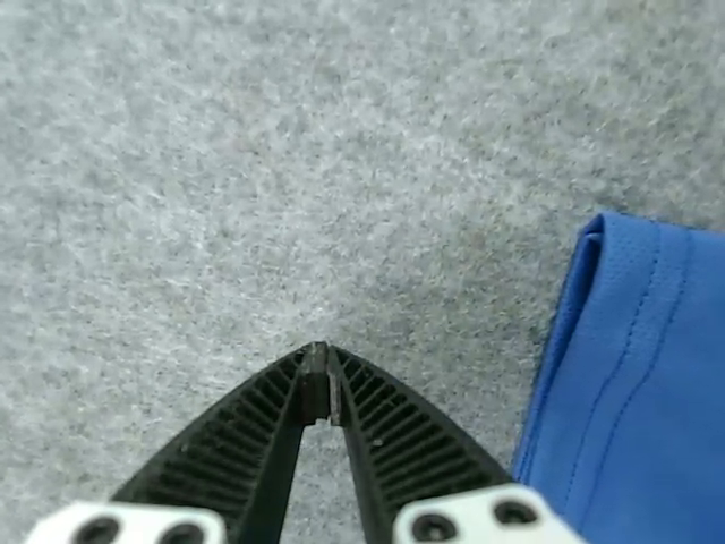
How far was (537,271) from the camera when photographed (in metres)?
0.127

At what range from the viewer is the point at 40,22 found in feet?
0.389

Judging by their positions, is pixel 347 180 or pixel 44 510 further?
pixel 44 510

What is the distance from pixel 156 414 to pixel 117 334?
0.025m

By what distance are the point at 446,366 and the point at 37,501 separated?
12.7cm

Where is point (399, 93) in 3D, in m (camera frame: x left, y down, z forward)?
(-0.011, -0.040, 0.118)

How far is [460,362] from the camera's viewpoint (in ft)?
0.439

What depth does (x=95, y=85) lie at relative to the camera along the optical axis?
122mm

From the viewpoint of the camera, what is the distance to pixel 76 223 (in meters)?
0.130

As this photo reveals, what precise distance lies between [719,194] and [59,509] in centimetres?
19.7

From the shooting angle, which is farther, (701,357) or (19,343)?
(19,343)

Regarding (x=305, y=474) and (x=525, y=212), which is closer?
(x=525, y=212)

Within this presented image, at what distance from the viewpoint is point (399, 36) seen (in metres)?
0.115

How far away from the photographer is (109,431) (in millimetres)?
146

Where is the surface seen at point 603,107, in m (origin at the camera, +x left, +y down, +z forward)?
(-0.057, -0.036, 0.117)

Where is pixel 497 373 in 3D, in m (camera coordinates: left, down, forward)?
(-0.039, 0.027, 0.134)

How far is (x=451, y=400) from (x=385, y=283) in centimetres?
3.7

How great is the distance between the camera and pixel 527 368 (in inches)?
5.25

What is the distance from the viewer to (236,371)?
0.454 ft

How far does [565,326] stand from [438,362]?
3.3 cm
